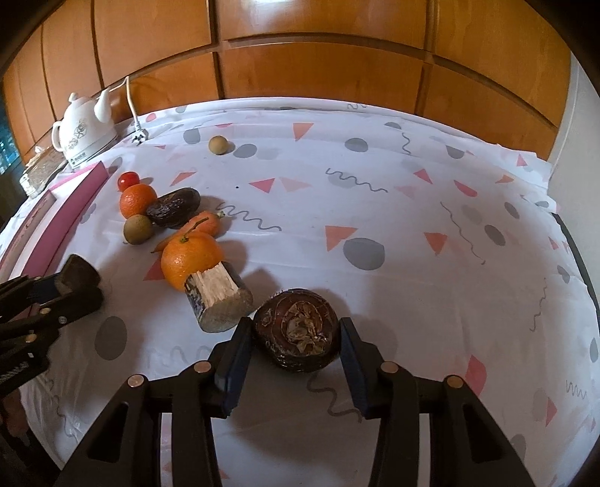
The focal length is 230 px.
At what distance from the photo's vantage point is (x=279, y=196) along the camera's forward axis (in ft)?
0.651

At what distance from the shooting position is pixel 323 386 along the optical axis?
0.101 m

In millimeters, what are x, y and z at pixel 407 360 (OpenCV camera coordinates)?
(62, 55, 107)

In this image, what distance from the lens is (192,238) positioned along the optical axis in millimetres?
125

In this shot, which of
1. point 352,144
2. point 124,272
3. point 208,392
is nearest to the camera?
point 208,392

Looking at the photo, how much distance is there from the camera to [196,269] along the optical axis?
0.120 meters

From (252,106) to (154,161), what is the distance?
0.207 meters

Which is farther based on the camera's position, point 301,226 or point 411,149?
point 411,149

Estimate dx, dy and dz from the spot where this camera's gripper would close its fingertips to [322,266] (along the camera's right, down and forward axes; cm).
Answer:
(1.7, -3.3, 2.0)

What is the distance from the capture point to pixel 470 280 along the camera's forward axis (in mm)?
138

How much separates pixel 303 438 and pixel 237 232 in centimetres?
14.3

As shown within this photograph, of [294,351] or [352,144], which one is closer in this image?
[294,351]

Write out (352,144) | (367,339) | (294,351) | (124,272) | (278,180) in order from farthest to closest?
(352,144), (278,180), (124,272), (367,339), (294,351)

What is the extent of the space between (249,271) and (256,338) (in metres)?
0.051

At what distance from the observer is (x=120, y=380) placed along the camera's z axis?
9.4 cm

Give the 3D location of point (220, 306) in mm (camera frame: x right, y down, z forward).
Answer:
(-36, 22, 106)

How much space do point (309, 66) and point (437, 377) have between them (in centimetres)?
45.5

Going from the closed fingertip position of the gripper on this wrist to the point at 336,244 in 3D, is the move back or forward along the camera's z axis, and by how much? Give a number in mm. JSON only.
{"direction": "forward", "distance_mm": 31}

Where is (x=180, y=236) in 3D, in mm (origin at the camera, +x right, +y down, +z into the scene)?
(-68, -15, 126)

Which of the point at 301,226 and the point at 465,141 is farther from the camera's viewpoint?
the point at 465,141

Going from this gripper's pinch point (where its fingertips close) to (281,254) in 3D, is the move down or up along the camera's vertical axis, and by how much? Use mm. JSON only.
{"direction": "up", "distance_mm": 41}

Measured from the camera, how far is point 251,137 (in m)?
0.268

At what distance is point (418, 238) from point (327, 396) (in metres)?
0.135

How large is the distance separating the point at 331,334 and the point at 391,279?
0.064m

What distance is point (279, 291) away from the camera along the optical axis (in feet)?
0.451

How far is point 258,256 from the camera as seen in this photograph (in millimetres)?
155

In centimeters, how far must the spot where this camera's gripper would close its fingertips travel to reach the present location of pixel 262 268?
4.3
